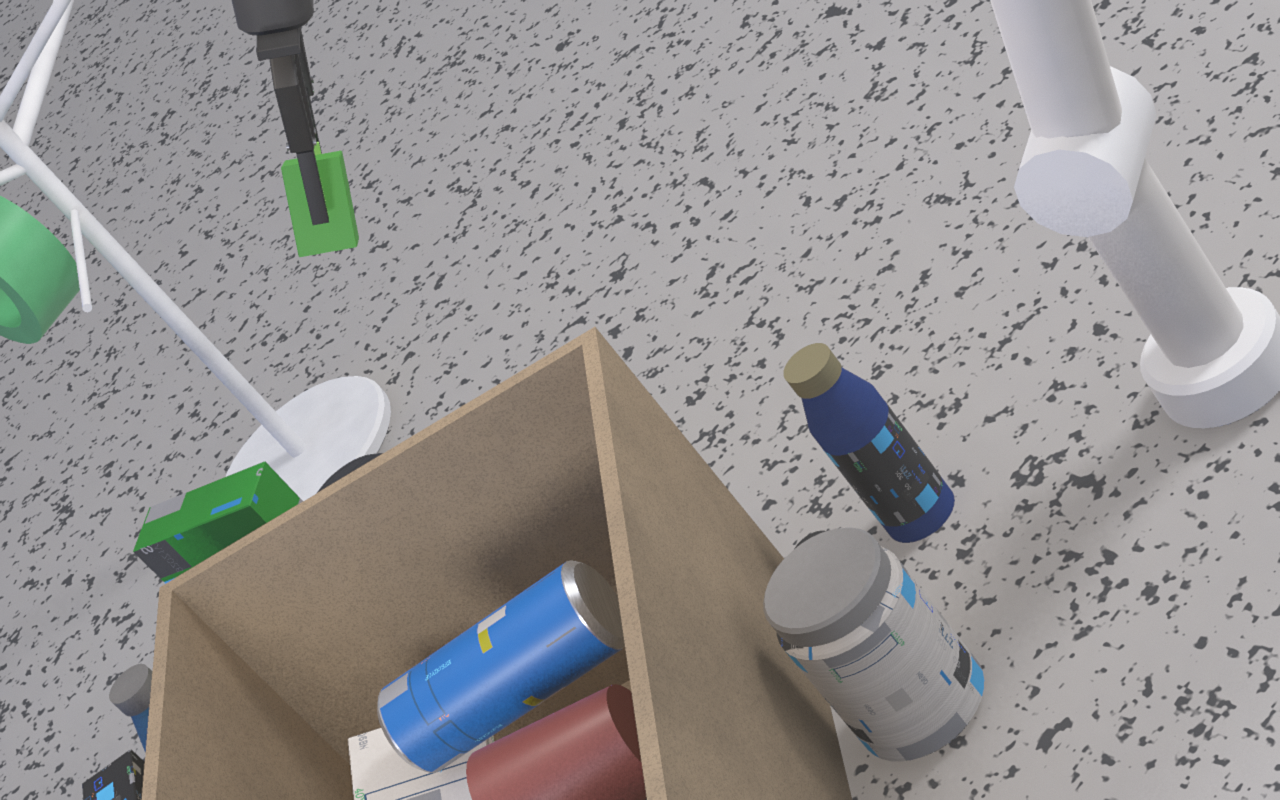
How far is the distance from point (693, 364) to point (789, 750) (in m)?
0.480

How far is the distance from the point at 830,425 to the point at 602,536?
0.488 ft

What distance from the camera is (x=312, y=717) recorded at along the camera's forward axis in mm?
1558

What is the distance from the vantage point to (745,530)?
1.490 metres

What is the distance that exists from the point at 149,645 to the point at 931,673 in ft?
2.504

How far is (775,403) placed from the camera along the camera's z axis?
168.3 cm

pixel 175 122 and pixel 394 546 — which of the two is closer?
pixel 394 546

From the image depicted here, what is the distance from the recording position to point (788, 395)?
1681 mm

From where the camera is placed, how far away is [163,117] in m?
2.623

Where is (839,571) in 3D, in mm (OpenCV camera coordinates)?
(102, 88, 1342)

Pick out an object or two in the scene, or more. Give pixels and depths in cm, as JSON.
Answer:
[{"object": "block", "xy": [335, 204], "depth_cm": 156.4}, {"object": "can", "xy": [502, 667], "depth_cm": 133.8}]

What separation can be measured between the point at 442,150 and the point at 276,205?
0.196 meters

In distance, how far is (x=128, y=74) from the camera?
9.067 ft

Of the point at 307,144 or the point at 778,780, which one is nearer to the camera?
the point at 778,780

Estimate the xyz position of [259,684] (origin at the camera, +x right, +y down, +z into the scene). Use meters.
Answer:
(-0.222, 0.166, 1.531)

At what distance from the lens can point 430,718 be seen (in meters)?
1.354

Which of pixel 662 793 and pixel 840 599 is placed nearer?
pixel 662 793

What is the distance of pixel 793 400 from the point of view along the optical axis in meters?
1.674
